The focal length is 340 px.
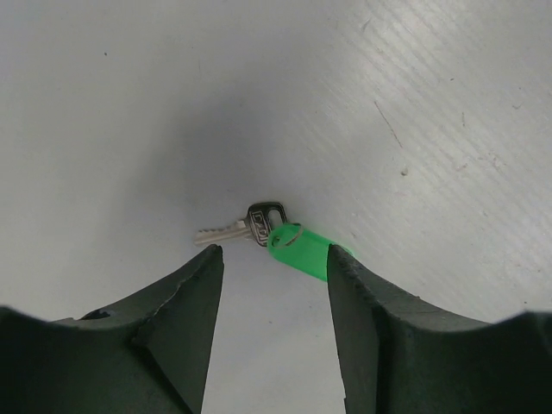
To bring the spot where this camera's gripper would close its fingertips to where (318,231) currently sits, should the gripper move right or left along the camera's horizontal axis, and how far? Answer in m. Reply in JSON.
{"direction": "right", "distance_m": 0.021}

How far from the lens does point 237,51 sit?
142 mm

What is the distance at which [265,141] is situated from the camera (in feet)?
0.512

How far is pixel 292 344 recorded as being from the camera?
7.91 inches

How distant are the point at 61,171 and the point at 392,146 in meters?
0.165

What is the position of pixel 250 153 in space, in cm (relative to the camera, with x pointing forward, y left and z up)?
(15.9, 1.2, 2.7)

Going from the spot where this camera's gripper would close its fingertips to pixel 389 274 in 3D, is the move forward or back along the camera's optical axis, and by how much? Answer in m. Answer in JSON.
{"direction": "forward", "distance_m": 0.026}

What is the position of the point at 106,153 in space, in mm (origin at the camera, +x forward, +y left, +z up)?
(167, 85, 29)

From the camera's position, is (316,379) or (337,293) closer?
(337,293)

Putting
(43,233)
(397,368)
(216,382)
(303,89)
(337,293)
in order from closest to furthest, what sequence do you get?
(397,368), (337,293), (303,89), (43,233), (216,382)

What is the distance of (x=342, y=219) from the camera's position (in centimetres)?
16.7

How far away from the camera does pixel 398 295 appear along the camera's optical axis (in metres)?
0.089

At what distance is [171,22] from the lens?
0.141 m

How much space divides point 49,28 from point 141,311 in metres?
0.144

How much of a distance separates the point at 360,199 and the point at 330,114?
0.140 feet

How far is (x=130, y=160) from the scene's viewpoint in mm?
167

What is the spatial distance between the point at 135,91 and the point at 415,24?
0.122 meters

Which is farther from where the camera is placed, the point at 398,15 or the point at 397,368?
the point at 398,15

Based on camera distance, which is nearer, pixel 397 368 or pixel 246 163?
pixel 397 368

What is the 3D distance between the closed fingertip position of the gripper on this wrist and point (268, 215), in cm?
2.6

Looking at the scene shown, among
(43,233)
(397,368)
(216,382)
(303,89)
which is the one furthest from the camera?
(216,382)

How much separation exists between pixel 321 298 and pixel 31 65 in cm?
18.3

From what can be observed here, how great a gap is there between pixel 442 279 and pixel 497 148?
0.227 ft

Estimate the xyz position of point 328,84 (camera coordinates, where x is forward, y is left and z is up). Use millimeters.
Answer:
(143, -22, 54)

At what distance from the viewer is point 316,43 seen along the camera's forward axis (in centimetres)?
13.8

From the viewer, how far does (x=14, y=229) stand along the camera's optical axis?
0.631 ft

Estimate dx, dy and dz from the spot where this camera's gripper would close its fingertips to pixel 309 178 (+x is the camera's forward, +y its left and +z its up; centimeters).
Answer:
(1.1, -1.5, 3.3)
